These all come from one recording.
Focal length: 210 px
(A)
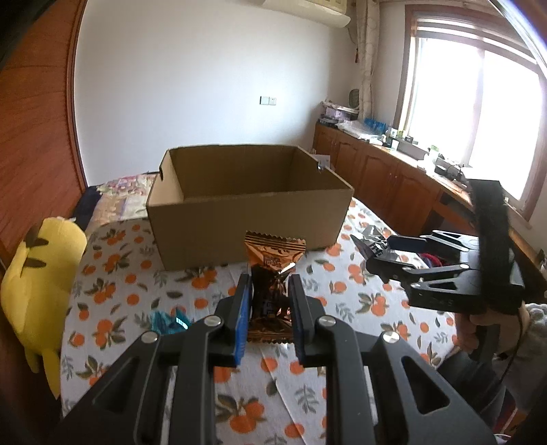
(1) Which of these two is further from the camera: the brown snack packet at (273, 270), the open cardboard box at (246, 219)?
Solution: open cardboard box
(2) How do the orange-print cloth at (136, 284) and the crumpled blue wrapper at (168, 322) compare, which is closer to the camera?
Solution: crumpled blue wrapper
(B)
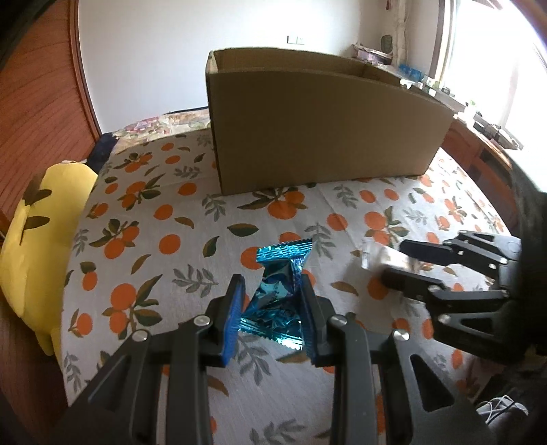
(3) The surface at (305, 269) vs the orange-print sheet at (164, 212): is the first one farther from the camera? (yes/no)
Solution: No.
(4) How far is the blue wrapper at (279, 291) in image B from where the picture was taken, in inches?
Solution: 4.2
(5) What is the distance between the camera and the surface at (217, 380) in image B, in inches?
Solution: 4.1
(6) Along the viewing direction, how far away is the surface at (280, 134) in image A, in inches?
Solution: 80.9
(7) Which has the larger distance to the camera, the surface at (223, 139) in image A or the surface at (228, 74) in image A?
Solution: surface at (223, 139) in image A
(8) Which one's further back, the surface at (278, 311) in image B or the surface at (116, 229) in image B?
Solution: surface at (116, 229) in image B
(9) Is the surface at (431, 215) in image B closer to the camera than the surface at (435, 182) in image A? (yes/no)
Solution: Yes.
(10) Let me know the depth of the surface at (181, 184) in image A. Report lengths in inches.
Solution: 17.2
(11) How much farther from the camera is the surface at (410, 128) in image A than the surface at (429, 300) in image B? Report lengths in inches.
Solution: 56.5
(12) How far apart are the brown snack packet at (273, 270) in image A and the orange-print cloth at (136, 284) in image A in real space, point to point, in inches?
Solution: 10.3
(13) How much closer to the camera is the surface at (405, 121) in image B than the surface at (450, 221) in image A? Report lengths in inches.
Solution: 31.6
